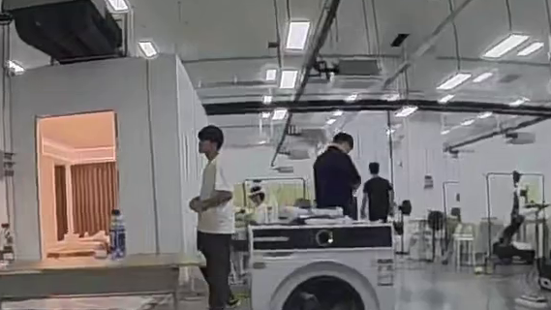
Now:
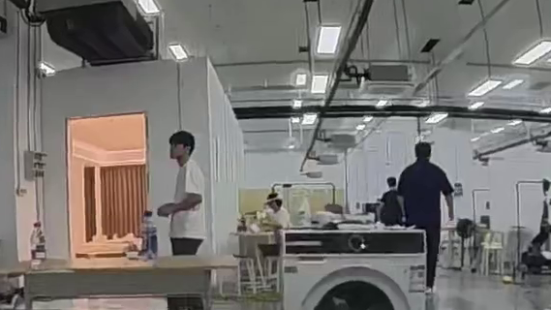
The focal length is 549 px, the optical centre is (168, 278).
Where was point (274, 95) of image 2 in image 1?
[244, 91]
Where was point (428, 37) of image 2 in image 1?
[397, 31]
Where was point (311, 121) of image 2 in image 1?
[281, 116]
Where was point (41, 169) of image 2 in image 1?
[11, 168]
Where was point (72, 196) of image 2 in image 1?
[42, 195]
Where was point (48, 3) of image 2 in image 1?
[17, 1]
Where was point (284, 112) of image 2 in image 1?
[254, 108]
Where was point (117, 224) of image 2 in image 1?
[88, 222]
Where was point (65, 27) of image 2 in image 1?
[33, 25]
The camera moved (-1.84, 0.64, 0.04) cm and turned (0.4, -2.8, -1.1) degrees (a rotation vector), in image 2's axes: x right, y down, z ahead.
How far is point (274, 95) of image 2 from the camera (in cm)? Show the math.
Same point in image 1: (244, 91)
Lens distortion: too large to triangulate
Estimated depth ≈ 854.1 cm
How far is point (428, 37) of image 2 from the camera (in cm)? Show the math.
Same point in image 1: (397, 31)
Lens distortion: too large to triangulate
Estimated depth ≈ 786.9 cm
